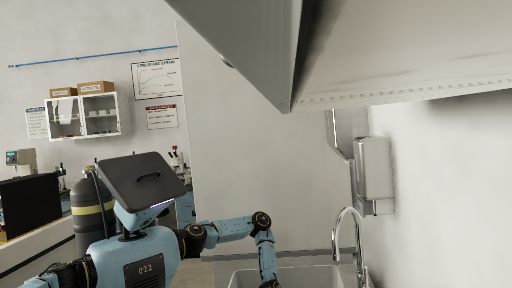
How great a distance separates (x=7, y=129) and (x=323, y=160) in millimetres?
5069

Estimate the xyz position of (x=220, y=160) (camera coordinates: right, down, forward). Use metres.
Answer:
(-0.181, 0.084, 1.767)

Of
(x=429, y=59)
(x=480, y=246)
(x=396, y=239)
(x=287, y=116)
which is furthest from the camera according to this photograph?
(x=287, y=116)

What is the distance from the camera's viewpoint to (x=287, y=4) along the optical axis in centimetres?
4.1

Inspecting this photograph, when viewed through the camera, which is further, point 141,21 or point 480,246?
point 141,21

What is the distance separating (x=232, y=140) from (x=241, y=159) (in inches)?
4.19

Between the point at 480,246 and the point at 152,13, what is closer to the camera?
the point at 480,246

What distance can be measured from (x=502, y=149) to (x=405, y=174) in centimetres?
44.2

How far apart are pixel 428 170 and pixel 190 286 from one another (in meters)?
3.163

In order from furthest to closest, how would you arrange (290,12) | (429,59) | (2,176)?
(2,176) → (429,59) → (290,12)

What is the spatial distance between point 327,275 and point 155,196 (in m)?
0.919

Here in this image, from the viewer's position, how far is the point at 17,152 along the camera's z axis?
4.465 meters

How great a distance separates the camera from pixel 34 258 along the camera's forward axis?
214.7 centimetres

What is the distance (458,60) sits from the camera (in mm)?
110

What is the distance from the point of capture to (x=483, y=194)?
21.65 inches

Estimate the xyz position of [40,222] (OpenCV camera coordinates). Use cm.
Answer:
(-150.5, 54.8, 242.2)

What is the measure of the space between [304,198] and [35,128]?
464.8cm

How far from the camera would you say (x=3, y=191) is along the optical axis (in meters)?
2.138

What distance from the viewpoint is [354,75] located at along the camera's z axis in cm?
12.4

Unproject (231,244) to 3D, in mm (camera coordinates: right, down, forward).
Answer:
(-127, 519, 1793)

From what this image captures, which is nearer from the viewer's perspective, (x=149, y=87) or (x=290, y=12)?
(x=290, y=12)

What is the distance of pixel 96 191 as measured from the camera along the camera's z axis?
4.101 feet

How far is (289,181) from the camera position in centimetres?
174.2
